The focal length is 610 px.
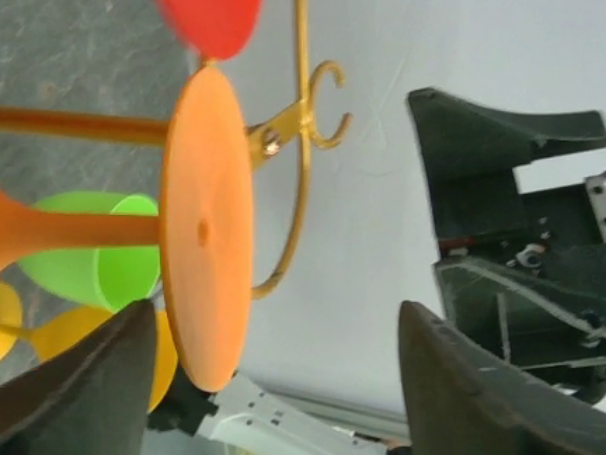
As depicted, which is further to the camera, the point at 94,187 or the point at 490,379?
the point at 94,187

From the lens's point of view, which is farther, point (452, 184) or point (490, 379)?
point (452, 184)

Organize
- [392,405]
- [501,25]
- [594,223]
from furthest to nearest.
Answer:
[392,405] → [501,25] → [594,223]

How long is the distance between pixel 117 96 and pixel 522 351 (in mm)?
510

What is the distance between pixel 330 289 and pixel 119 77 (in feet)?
1.398

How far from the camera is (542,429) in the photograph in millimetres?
73

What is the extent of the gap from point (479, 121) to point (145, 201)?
238mm

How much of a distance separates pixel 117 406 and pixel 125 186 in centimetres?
60.2

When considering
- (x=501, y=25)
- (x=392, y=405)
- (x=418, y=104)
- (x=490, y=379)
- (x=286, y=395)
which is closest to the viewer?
(x=490, y=379)

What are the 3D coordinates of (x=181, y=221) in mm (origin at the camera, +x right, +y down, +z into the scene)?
(-25, -1, 124)

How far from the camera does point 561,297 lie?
267 mm

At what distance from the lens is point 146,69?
0.693m

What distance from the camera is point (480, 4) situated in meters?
0.677

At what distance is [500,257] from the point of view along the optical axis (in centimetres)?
33.8

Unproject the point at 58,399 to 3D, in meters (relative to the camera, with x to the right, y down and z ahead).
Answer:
(-0.034, 0.024, 0.084)

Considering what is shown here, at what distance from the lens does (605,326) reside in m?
0.271

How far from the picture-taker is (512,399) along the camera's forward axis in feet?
0.282

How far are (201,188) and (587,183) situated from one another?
27.5 centimetres

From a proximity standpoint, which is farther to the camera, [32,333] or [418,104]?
[32,333]

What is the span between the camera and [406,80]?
2.423 feet

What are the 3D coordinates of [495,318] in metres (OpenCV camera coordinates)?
(0.088, 0.041, 0.278)

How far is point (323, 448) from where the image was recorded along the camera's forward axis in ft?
1.988

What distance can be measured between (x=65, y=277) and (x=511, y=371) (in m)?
0.357
